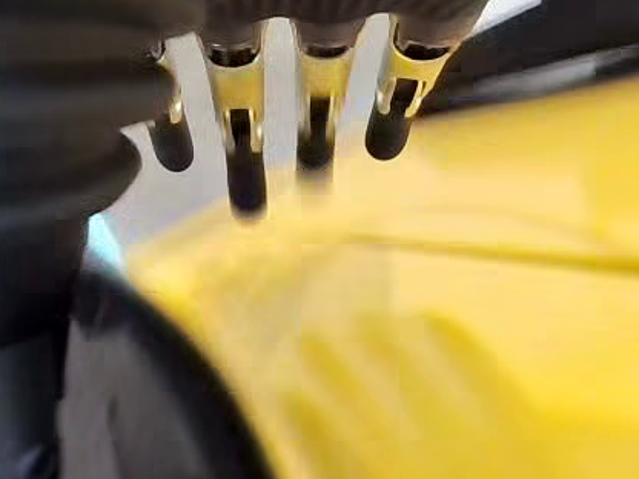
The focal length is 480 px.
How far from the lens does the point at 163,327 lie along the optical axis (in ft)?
0.426

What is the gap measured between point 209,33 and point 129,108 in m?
0.035

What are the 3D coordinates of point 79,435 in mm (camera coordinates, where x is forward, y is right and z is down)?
(112, -58, 47)

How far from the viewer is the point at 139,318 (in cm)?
12.9

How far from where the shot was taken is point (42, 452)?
7.4 cm

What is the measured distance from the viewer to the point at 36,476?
75 millimetres

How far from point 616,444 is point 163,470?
0.156 metres

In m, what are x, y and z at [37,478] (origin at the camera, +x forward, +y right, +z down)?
(0.075, -0.046, 0.039)

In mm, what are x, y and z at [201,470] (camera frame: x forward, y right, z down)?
(103, -25, 50)

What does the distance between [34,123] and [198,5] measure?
24mm

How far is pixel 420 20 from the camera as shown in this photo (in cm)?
8.6

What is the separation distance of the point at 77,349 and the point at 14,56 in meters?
0.098

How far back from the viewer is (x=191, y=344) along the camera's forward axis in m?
0.132

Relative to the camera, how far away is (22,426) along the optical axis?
2.74 inches

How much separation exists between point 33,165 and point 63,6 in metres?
0.018

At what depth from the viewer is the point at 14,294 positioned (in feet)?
0.195

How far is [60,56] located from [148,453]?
0.295ft

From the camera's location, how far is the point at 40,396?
70 millimetres
